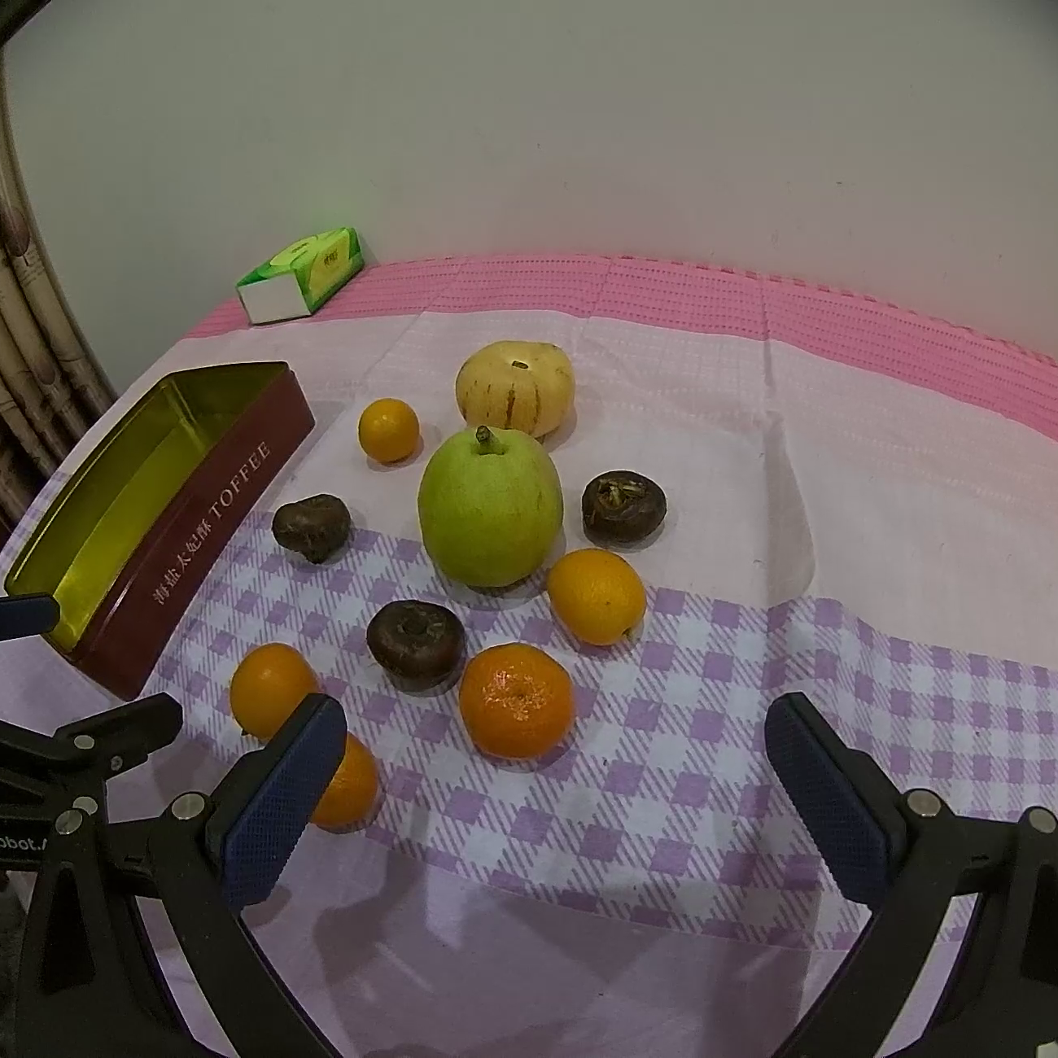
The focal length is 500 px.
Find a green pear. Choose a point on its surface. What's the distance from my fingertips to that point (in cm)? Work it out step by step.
Where the fingertips would meet: pixel (559, 692), depth ≈ 12.9 cm
Green pear: pixel (488, 490), depth ≈ 18.2 cm
Ahead = object depth − fingertip depth = 18.2 − 12.9 = 5.3 cm
Right of the fingertips ≈ -2.6 cm
Down from the fingertips ≈ -6.0 cm
Straight-line distance = √(ahead² + right² + down²) = √(5.3² + (-2.6)² + (-6.0)²) = 8.4 cm
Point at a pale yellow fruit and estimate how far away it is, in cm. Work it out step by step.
Location: (511, 383)
Edges: (457, 376), (573, 395)
Span in the image = √((573 − 457)² + (395 − 376)²) = 118 px
Real span ≈ 6.3 cm
Distance from the camera = focal length × real span ÷ span in the image = 500 × 6.3 ÷ 118 = 26.7 cm
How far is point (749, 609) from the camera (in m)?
0.208
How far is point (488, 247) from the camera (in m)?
0.480
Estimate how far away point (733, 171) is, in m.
0.348
